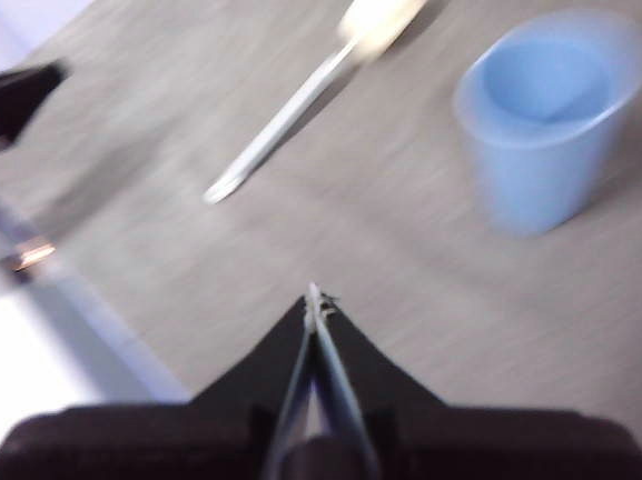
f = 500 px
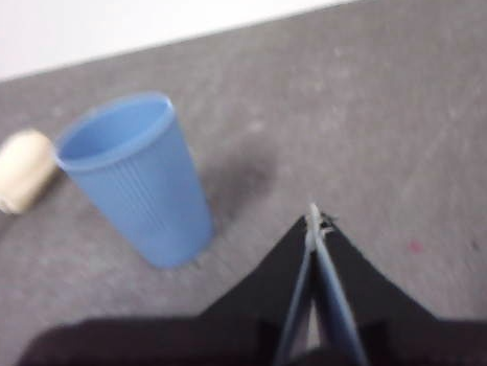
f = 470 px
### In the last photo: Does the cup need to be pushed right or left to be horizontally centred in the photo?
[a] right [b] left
[a]

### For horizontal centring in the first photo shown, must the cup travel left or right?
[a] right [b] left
[b]

